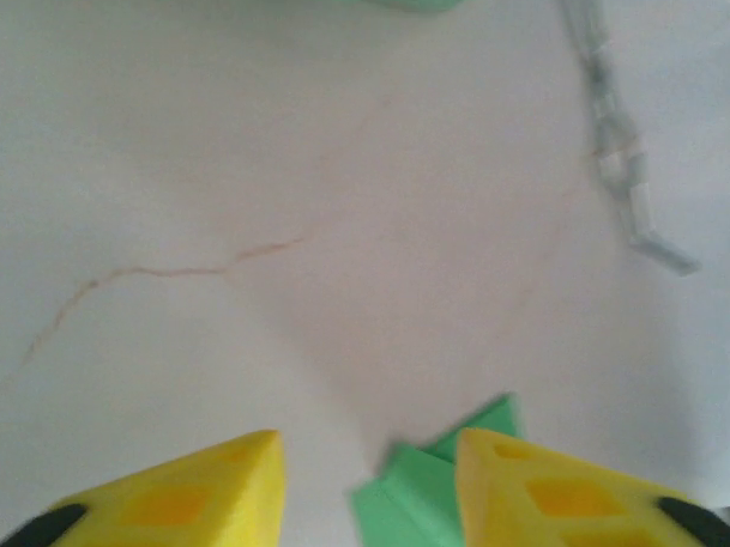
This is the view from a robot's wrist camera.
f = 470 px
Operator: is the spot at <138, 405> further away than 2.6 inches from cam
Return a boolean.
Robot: true
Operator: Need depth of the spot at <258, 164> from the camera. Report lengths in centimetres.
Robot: Close to 16.3 centimetres.
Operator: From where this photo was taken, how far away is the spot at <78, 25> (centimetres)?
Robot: Close to 13.4 centimetres.
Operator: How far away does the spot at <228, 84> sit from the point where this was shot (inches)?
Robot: Estimated at 6.2 inches.
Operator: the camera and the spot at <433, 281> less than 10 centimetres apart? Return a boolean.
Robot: false
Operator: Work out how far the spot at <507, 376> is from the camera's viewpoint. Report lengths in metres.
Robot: About 0.232 metres from the camera.
